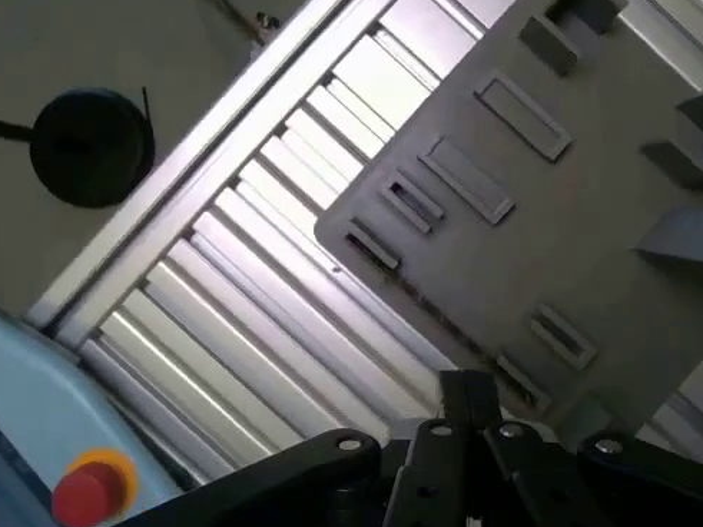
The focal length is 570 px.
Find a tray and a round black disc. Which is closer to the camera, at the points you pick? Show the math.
Tray: at (602, 198), depth ≈ 31.9 cm
Round black disc: at (92, 143), depth ≈ 110.5 cm
Compare the depths: 31.9 < 110.5
Answer: tray
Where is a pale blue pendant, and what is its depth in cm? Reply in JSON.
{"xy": [3, 384], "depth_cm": 29.1}
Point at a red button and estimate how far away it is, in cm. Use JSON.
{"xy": [92, 490], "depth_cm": 27.4}
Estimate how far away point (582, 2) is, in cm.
30.3
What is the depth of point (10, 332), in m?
0.294
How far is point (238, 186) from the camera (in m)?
0.326
